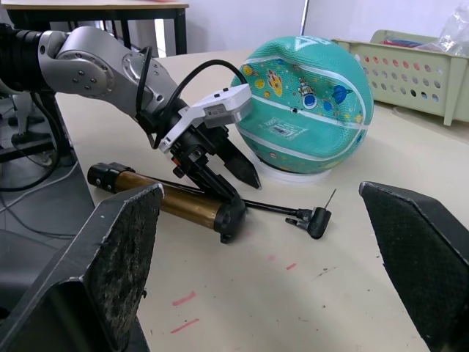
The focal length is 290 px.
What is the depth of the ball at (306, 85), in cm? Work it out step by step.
Real span ≈ 15.2 cm
Opposite edges: (301, 173), (310, 37)
Apparent span = √((310 - 301)² + (173 - 37)²) = 136 px
Depth = focal length × real span / apparent span = 290 × 15.2 / 136 = 32.4 cm
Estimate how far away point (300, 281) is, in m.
0.242
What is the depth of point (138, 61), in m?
0.286
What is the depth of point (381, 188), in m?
0.089
